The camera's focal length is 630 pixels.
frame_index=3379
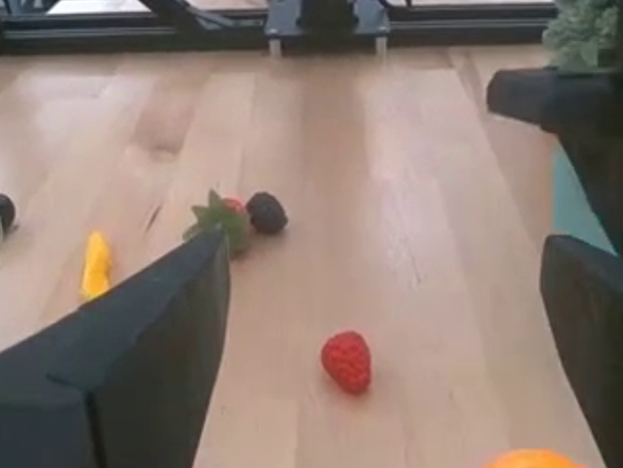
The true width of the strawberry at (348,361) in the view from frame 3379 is 24 millimeters.
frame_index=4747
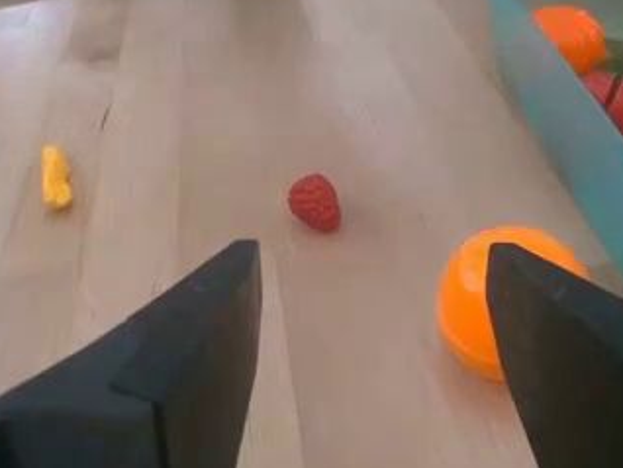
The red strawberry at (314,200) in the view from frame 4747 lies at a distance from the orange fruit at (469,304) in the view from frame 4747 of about 101 millimeters.
